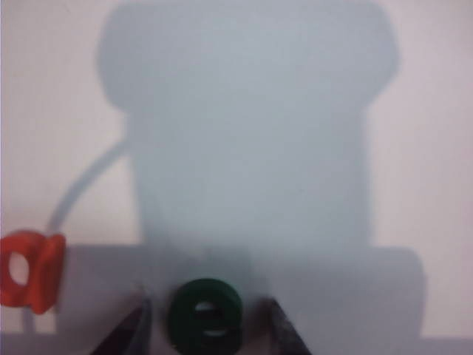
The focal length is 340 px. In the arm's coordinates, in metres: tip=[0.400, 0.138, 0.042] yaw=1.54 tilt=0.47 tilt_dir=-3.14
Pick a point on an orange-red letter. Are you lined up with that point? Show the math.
Orange-red letter: pixel (29, 270)
Going straight down, the gripper lands at: (209, 306)
Error right in the image ~ -0.051 m
Error up in the image ~ 0.008 m
Image right, in the arm's axes = (cos(yaw), sin(yaw)) = (cos(1.54), sin(1.54)) = (0.031, 1.000)
Image up, in the arm's axes = (-sin(yaw), cos(yaw)) = (-1.000, 0.031)
Move = error right * image right + error up * image up = -0.051 * (0.031, 1.000) + 0.008 * (-1.000, 0.031) = (-0.010, -0.051) m
Goal = tip + move = (0.400, 0.138) + (-0.010, -0.051) = (0.390, 0.087) m
Distance to move = sqrt((-0.010)**2 + (-0.051)**2) = 0.052 m
Lined up (within 0.02 m)? 0.052 >= 0.02, so no
